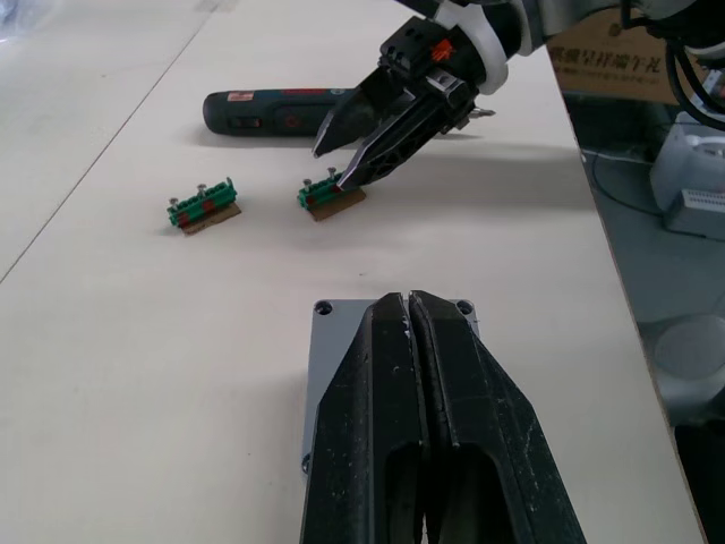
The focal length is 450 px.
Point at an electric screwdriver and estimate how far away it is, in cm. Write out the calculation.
Pixel: (279, 111)
Endpoints: (279, 90), (279, 136)
Size in pixels = 136 - 90 = 46 px
Real size ~ 3.6 cm
Distance = focal length * real size / size in pixels = 450 * 3.6 / 46 = 35.2 cm
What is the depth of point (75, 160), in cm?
36.8
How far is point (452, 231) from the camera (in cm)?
30.1
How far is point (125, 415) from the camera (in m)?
0.229
